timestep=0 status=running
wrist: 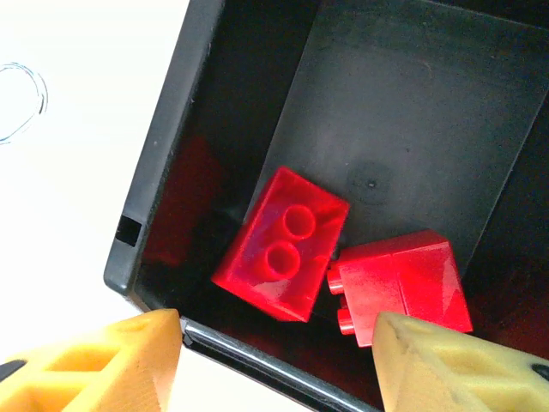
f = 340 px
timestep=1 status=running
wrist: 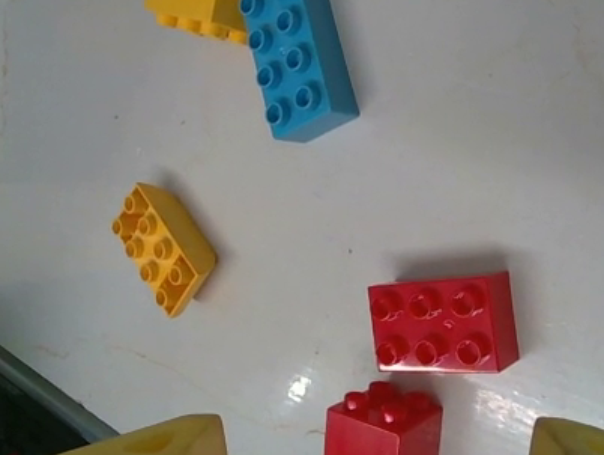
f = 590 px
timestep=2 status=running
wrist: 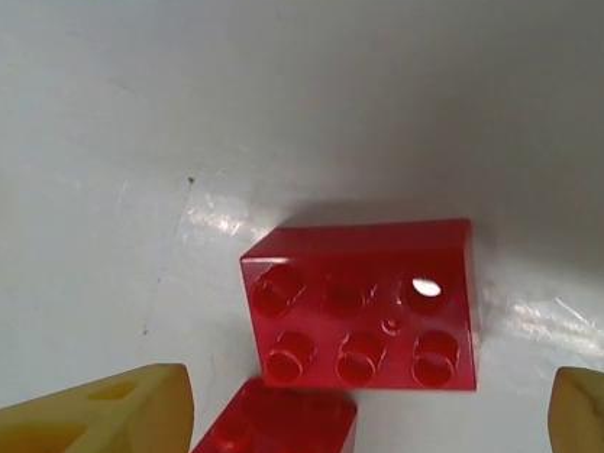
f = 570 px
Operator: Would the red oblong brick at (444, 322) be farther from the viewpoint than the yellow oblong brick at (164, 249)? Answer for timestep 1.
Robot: No.
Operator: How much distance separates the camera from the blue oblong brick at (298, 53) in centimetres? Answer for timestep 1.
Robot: 23.3
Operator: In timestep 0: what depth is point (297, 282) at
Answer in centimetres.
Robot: 12.8
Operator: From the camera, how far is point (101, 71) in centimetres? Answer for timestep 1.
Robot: 35.7
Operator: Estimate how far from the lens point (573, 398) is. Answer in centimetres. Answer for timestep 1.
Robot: 18.6
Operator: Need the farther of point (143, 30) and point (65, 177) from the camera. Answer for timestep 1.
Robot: point (65, 177)
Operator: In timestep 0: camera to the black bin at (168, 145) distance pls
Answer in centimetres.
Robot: 8.5
